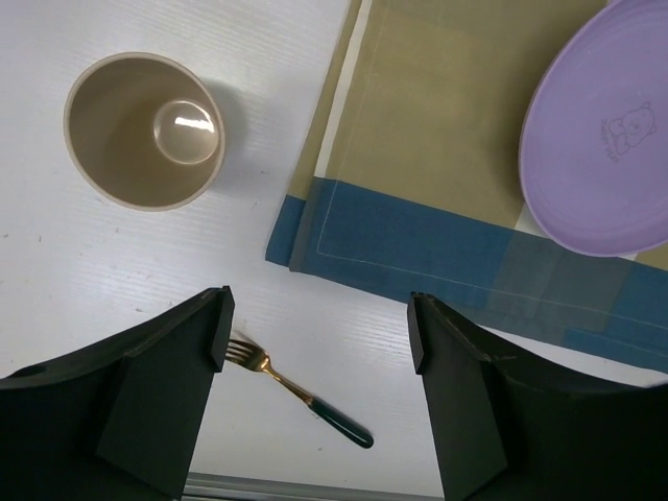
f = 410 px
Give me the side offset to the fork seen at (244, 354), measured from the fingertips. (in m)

Left 0.073 m.

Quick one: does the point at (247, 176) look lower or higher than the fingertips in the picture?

Higher.

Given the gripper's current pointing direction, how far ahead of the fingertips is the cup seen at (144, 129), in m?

0.172 m.

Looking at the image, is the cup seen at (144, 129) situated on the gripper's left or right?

Left.

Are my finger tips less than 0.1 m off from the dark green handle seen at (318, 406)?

No.

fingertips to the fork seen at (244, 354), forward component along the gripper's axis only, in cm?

7.9 cm.

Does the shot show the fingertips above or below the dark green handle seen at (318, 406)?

Above.

